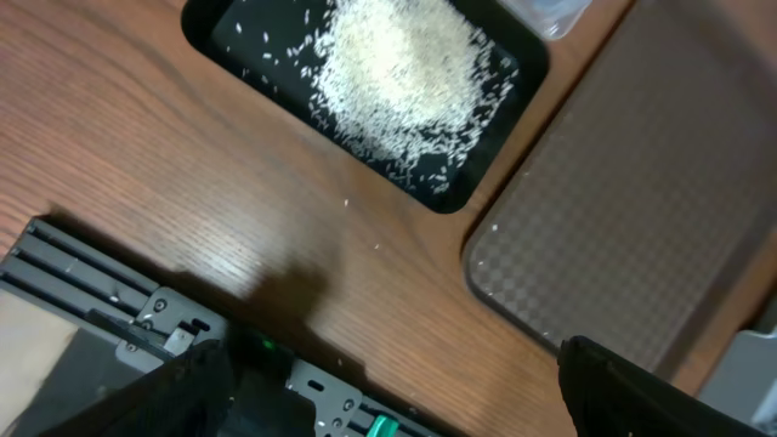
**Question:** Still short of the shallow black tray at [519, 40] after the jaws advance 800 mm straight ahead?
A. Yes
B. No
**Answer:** B

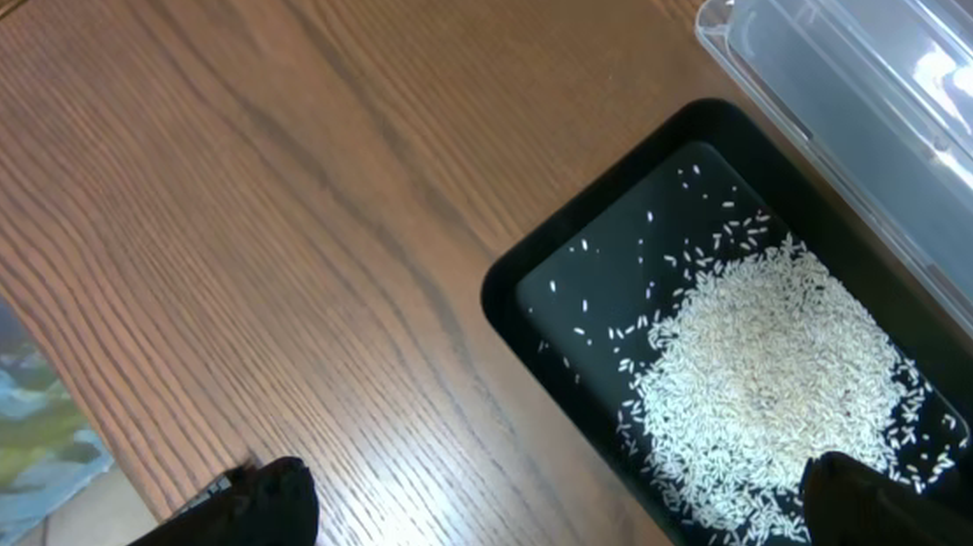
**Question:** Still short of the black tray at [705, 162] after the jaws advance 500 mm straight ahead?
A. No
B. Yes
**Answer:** A

